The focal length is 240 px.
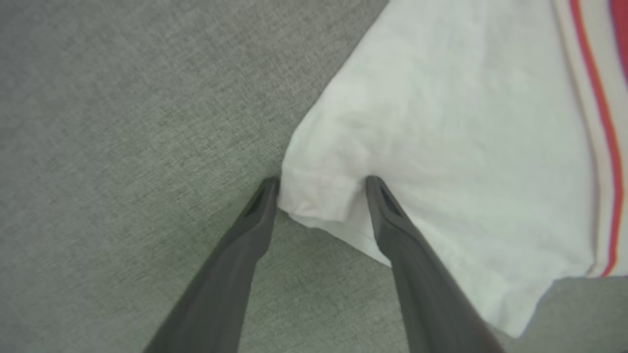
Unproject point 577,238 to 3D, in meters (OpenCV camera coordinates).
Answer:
(0.115, 0.030, 0.097)

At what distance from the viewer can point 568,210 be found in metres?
0.093

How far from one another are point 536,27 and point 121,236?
17.3 centimetres

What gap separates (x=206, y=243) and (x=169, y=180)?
0.030 meters

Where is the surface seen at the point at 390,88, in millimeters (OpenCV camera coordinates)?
(26, -27, 79)

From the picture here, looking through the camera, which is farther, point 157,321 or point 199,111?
point 157,321

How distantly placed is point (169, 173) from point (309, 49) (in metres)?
0.068

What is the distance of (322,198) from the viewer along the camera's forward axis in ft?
0.302

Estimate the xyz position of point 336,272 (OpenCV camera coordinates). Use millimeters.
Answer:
(10, 45, 103)

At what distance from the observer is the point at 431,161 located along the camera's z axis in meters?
0.088

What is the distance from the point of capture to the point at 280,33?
3.01 inches

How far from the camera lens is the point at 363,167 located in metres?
0.090

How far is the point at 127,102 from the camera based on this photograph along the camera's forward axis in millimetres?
83

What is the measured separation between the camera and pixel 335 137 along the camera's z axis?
8.5 centimetres

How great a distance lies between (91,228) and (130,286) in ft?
0.103

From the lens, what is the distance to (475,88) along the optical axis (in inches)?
3.11

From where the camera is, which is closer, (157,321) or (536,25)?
(536,25)

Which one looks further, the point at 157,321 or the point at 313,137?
the point at 157,321

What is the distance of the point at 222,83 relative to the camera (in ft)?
0.265

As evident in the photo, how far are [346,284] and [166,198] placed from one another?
0.273ft

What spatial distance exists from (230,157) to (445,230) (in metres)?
0.092
